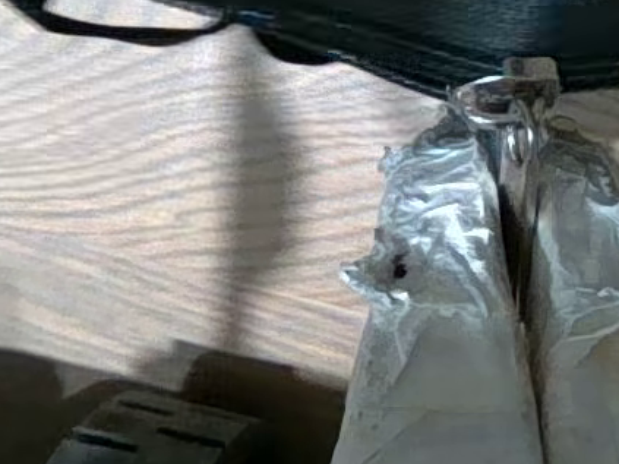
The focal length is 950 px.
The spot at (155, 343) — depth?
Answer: Roughly 41.4 centimetres.
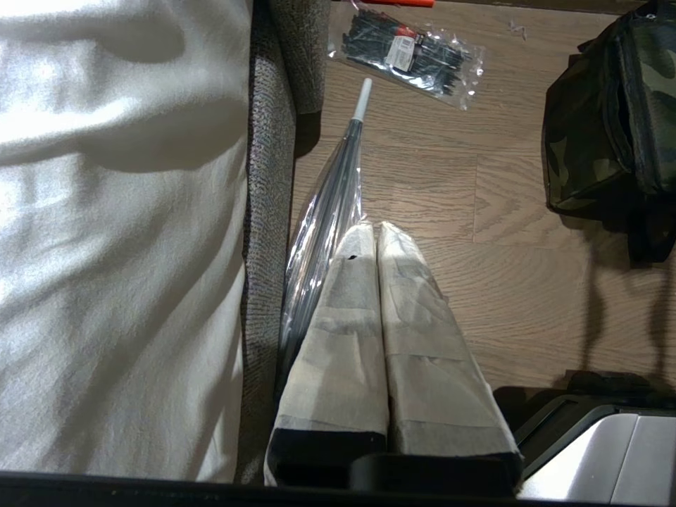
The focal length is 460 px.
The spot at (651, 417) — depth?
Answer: Roughly 38.4 centimetres.
